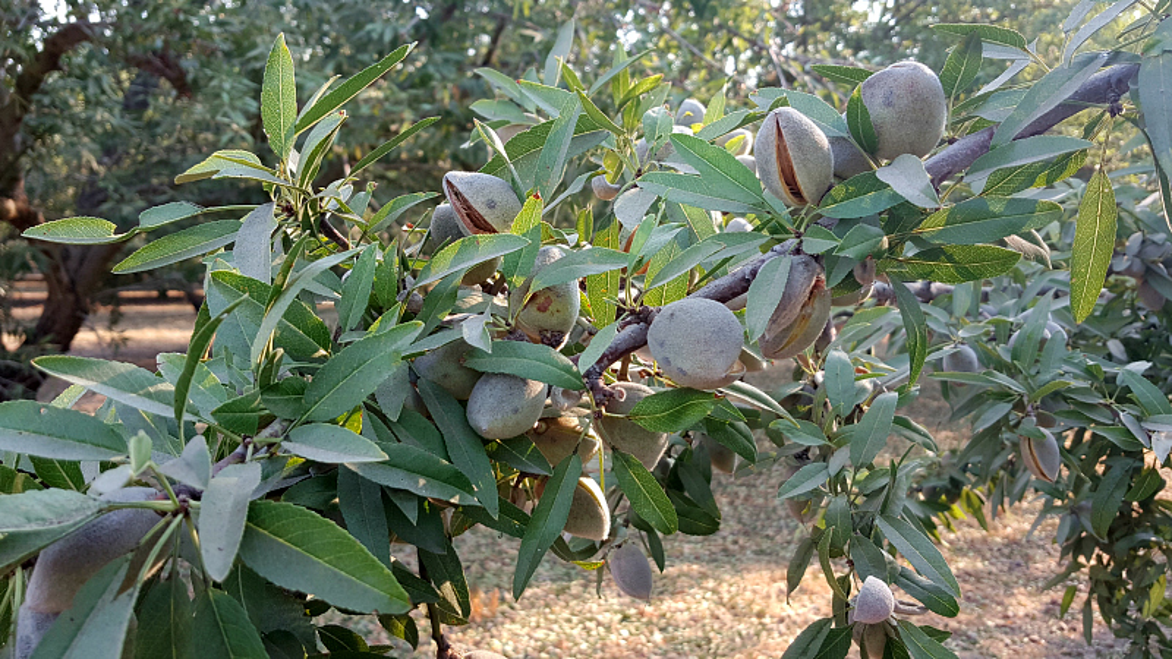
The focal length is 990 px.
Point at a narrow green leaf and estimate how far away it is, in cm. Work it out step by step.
Location: (317, 560)
Edges: (248, 523), (409, 608)
Size in pixels = √((409 - 248)² + (608 - 523)²) = 182 px
Physical size ≈ 4.8 cm
Distance from the camera = focal length · physical size / size in pixels = 990 · 4.8 / 182 = 26.1 cm
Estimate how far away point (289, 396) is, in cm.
30.9
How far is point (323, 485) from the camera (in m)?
0.331
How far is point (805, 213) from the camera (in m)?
0.371
